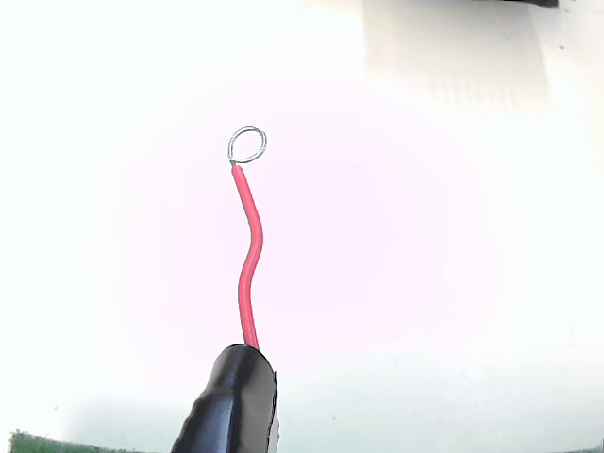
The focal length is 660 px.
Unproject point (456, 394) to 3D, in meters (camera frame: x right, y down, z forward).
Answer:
(0.050, 0.061, 0.226)

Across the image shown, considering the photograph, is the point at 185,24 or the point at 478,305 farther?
the point at 185,24

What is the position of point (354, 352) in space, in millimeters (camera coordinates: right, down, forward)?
(13, 45, 235)

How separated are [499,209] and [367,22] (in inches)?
4.54

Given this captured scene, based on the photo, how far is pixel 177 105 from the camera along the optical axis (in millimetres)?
285

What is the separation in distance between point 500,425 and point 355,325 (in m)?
0.067

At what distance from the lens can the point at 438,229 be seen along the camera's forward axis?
25.5 centimetres

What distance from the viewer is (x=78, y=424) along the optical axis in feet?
0.733

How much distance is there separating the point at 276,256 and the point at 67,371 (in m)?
0.096

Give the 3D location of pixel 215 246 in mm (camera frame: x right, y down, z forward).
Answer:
(-41, 7, 254)

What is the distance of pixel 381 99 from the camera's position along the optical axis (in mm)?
283

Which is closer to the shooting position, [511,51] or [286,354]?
[286,354]

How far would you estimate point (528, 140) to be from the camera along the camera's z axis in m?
0.272

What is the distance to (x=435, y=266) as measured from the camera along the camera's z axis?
0.814 feet

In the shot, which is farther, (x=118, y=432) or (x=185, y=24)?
(x=185, y=24)

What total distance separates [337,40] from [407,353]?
5.98 inches

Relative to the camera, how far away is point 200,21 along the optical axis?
0.307 m

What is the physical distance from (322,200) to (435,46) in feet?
0.325

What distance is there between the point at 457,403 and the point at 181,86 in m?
0.184

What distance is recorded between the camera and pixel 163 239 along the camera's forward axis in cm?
25.6

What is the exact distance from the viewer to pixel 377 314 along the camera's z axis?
240mm
